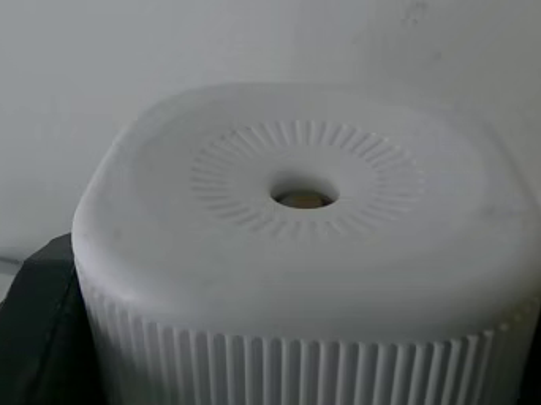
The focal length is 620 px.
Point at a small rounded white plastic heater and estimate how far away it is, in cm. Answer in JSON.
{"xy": [314, 264], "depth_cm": 6.4}
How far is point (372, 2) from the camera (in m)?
0.174
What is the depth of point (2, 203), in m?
0.240
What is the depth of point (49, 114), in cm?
21.0
